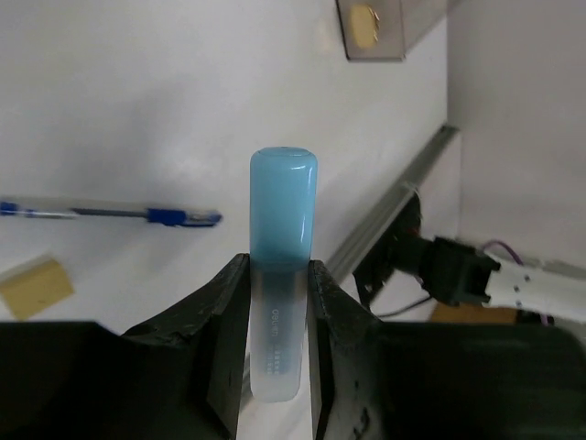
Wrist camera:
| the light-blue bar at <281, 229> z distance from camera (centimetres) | 13.1 |
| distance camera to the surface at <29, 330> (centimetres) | 3.4 |
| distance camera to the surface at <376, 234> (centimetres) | 53.0 |
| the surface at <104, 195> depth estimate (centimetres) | 23.0 |
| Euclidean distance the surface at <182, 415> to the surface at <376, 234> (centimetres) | 48.8 |
